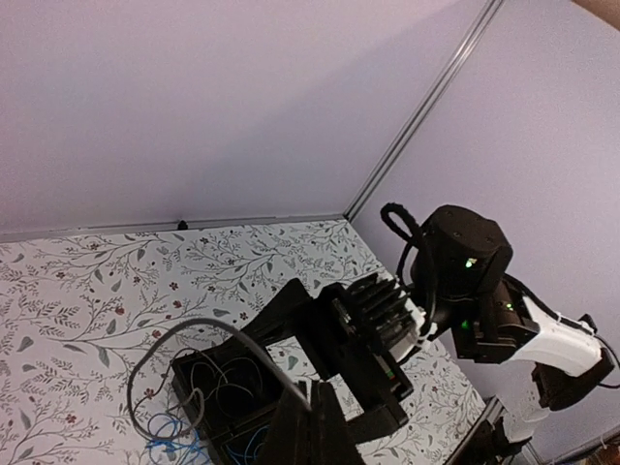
Question: Farther one, pixel (350, 319) or pixel (339, 254)? Reply in plain English.
Answer: I think pixel (339, 254).

Question: Work out whether pixel (358, 325) or pixel (518, 421) is the more distant one. Reply in plain English.
Answer: Looks like pixel (518, 421).

Question: Please report the distance between the lens and pixel (545, 208). In mm, please. Reply in plain English.
Answer: Looks like 652mm.

Question: Pixel (360, 305) or pixel (60, 17), which one's closer? Reply in plain English.
Answer: The closer one is pixel (360, 305).

Question: Pixel (339, 254) is how far from pixel (360, 305) (mm)? Reply in plain English.
Answer: approx 659mm

Question: Find the real distance, not the image one, between pixel (60, 17) and pixel (350, 319). In mm, please. Reply in plain English.
Answer: Best guess: 500mm.

